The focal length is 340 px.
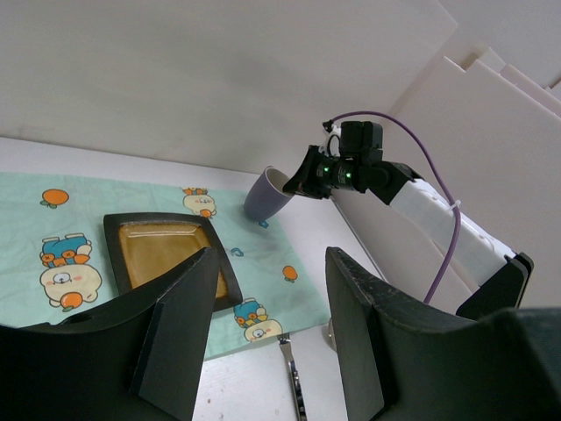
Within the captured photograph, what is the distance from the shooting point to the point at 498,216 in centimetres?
76.7

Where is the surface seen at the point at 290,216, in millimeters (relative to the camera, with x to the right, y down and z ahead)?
(19, 2, 871)

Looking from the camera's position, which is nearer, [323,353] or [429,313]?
[429,313]

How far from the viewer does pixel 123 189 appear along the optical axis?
24.54 inches

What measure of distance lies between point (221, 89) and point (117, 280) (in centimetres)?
40.2

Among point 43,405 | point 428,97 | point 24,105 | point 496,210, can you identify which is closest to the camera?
point 43,405

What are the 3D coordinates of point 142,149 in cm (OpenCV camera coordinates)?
(-28.8, -13.5, 69.9)

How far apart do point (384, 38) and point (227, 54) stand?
360 millimetres

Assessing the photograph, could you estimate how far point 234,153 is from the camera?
82.4 centimetres

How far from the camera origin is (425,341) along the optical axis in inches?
1.84

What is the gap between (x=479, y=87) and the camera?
0.800m

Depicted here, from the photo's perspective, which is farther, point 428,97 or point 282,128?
point 428,97

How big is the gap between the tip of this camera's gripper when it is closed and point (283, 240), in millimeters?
637

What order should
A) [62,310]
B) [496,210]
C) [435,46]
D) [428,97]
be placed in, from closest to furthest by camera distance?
[62,310], [496,210], [435,46], [428,97]

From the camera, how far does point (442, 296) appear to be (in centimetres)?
85.3

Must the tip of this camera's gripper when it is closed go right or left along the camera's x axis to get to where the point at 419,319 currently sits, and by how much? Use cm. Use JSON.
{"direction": "right", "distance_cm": 3.4}

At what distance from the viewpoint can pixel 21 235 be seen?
47.0cm

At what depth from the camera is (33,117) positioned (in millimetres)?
557

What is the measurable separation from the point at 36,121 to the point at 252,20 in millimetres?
400

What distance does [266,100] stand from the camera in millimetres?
740

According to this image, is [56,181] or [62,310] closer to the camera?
[62,310]

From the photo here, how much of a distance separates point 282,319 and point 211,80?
0.465 metres

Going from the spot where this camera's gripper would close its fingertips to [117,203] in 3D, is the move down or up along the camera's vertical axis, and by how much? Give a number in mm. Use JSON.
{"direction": "up", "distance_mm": 38}

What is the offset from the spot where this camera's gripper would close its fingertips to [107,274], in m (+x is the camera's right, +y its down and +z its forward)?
(-0.251, 0.069, 0.348)

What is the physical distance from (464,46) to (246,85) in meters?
0.619

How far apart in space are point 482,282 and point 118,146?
2.201 feet

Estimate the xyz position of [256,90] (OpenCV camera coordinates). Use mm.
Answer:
(-55, -257, 706)
